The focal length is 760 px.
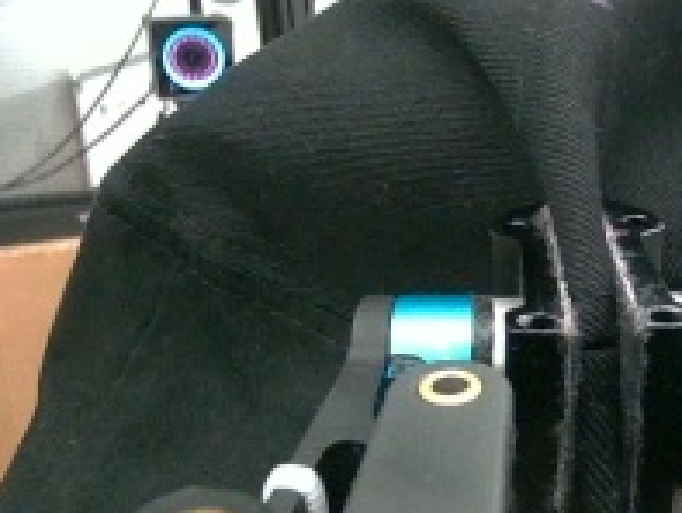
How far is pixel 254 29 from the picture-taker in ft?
4.72

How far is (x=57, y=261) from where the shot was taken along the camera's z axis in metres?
1.86

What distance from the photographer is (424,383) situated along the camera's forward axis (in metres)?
0.07

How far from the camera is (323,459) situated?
0.07 meters

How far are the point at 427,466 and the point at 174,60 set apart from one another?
1229mm

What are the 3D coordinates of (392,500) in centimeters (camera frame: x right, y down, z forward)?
(0.4, 1.9, 5.9)

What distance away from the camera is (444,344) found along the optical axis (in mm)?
85

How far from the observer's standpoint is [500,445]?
63 millimetres

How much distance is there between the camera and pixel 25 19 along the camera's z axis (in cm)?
278.5

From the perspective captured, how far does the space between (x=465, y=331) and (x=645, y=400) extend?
0.02 meters

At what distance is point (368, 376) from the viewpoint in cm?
8.2

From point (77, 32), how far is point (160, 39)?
182.3 centimetres

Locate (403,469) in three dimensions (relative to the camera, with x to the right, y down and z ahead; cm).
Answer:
(0.5, 1.7, 6.2)

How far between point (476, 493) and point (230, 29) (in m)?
1.24
